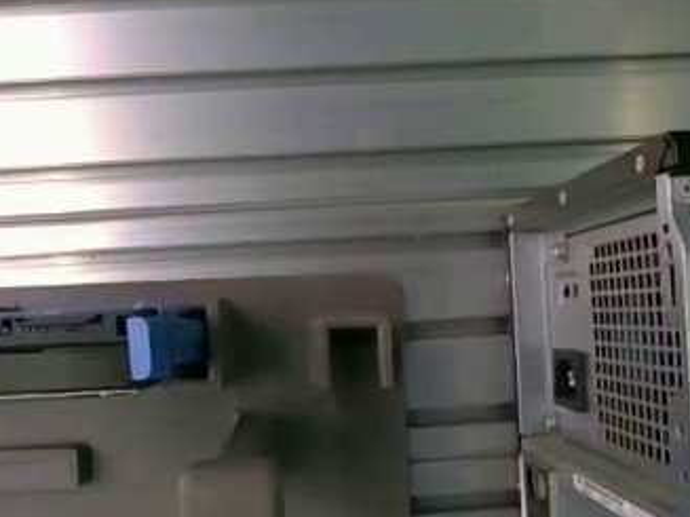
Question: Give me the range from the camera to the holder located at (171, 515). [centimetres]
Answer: 36.2 centimetres

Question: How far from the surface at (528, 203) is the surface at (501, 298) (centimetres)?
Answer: 5.6 centimetres

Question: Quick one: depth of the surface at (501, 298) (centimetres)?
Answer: 38.6 centimetres

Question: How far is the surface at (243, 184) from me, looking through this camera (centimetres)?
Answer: 38.3 centimetres

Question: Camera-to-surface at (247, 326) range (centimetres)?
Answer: 37.3 centimetres

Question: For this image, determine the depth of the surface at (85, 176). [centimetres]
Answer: 37.9 centimetres

